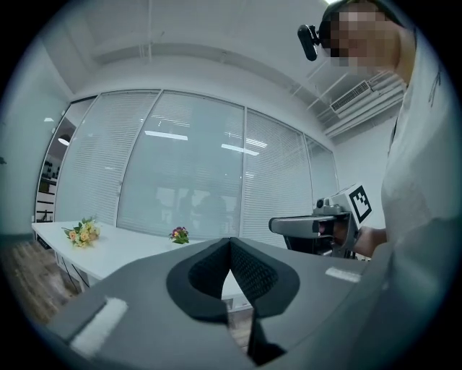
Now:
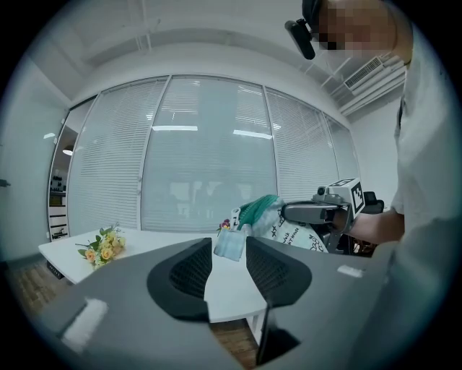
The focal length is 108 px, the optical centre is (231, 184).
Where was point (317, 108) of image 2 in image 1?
[298, 129]
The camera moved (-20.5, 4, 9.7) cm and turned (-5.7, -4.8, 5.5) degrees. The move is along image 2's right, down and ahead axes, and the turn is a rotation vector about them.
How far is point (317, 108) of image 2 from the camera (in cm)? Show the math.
In image 1: (298, 129)
Lens distortion: too large to triangulate
Depth ≈ 121.1 cm
